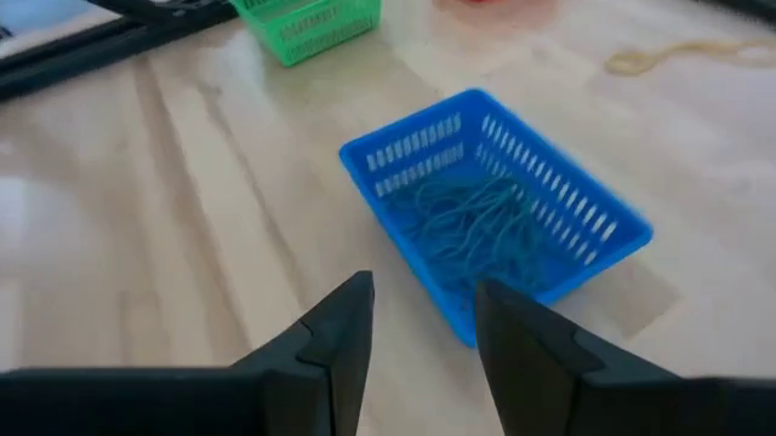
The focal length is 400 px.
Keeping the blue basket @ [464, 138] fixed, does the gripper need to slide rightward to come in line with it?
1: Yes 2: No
1
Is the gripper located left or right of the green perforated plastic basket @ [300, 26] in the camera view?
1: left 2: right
2
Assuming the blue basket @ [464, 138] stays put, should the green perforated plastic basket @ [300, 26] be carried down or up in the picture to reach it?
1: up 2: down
2
